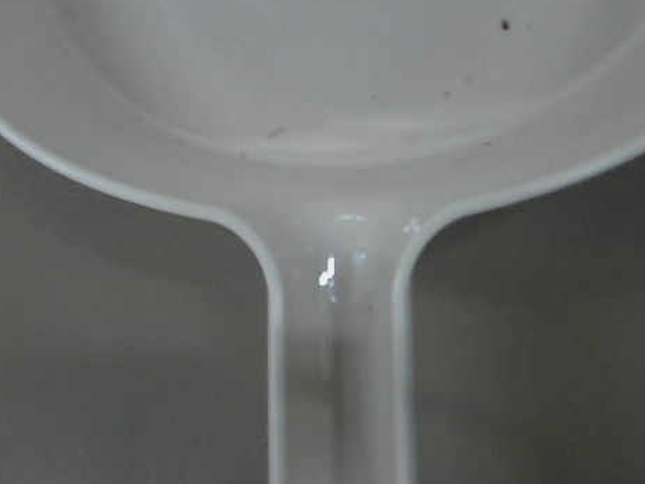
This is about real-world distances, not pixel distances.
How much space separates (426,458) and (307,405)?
0.072m

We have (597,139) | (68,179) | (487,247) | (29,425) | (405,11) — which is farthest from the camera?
(29,425)

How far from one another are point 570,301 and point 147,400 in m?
0.151

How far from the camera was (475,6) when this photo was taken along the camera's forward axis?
6.95 inches

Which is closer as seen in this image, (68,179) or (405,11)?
(405,11)

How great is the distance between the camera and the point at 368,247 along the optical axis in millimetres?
160

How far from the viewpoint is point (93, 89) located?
182 mm

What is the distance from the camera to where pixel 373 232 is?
0.161 m

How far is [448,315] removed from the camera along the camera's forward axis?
212 millimetres

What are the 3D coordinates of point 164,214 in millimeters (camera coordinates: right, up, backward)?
(-55, 10, -223)

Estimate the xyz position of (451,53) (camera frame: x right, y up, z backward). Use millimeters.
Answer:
(35, 52, -179)

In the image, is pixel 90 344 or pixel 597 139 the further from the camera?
pixel 90 344

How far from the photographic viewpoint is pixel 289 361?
0.160 meters

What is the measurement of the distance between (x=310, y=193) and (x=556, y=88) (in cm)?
7.3

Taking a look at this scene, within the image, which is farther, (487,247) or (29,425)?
(29,425)

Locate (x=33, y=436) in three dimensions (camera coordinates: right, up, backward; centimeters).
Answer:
(-11.4, -7.7, -25.0)

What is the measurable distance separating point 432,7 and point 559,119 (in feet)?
0.151

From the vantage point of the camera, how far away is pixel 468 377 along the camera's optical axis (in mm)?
215

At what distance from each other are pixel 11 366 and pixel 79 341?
33 millimetres

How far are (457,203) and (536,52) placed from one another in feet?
0.186

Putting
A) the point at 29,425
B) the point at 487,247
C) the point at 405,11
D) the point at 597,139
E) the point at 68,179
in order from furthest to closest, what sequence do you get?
the point at 29,425, the point at 68,179, the point at 487,247, the point at 405,11, the point at 597,139

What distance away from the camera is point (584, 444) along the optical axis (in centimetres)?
21.2

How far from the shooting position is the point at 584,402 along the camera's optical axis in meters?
0.209
